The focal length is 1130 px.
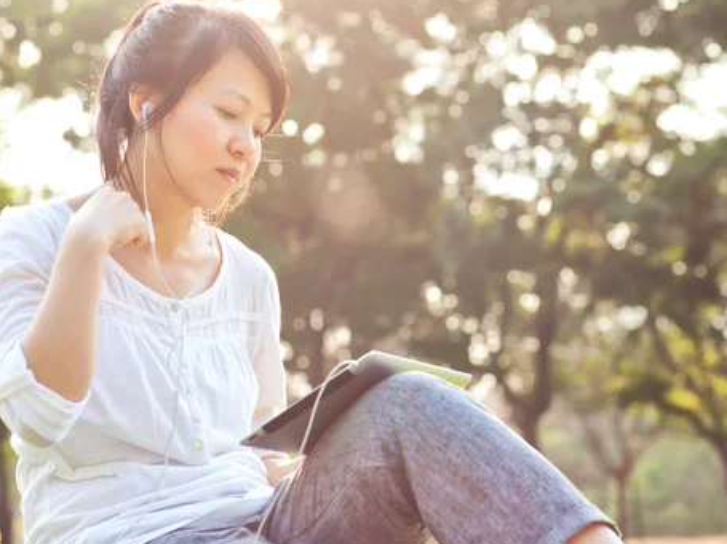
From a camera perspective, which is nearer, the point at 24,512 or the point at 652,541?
the point at 24,512

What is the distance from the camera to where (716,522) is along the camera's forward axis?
4461 cm

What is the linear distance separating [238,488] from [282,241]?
15.3 m

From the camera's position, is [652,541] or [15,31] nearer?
[15,31]

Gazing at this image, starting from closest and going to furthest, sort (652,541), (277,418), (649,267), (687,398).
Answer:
(277,418) → (649,267) → (687,398) → (652,541)

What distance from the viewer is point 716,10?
15.0m

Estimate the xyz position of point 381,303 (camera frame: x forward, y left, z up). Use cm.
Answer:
(1770, -28, -50)

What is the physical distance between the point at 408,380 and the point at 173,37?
106 centimetres

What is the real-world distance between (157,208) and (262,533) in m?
0.86

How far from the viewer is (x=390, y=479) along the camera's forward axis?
2.38m

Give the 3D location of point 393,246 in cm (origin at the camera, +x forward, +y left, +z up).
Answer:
(1794, -48, 41)

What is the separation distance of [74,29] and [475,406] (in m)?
16.0

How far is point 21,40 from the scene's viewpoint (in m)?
18.0

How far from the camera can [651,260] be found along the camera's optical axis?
55.5ft

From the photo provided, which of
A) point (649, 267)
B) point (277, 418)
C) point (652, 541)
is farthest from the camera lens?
point (652, 541)

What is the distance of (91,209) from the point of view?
256 centimetres

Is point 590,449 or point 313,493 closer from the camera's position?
point 313,493

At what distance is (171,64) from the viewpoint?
9.04 feet

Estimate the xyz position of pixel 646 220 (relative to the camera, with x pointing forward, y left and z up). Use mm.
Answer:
(15773, -3963, 716)

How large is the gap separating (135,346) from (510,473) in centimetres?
99

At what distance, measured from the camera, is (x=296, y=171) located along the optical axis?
1749 cm

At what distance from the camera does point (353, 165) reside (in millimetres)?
17446

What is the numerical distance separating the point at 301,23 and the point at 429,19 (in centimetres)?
204
